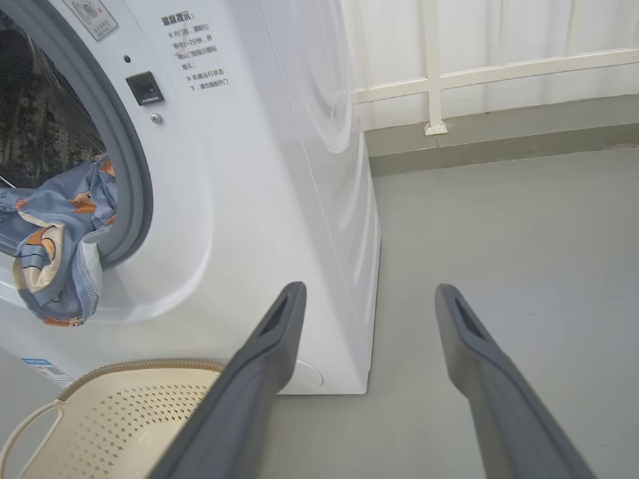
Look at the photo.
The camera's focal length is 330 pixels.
Question: What's the range from the camera to the white railing @ (533, 66)? (Unit: inches)
Answer: About 31.2 inches

Question: More than 30 inches between the camera and point (27, 82)?
Answer: No

Question: So how far away from us is point (608, 392) in this picture? (Unit: inches)
Answer: About 14.1 inches

Question: From the camera, how far is point (262, 288)? (Unit: inches)
Answer: About 13.5 inches

Question: Quick check: how far is point (27, 82) from the white railing @ (533, 66)? (Unit: inches)
Answer: About 42.3 inches

Question: Is point (384, 284) nearer the camera than point (390, 125) is?
Answer: Yes

Question: Depth estimate for point (327, 460), please. (Unit: inches)
Answer: About 16.2 inches

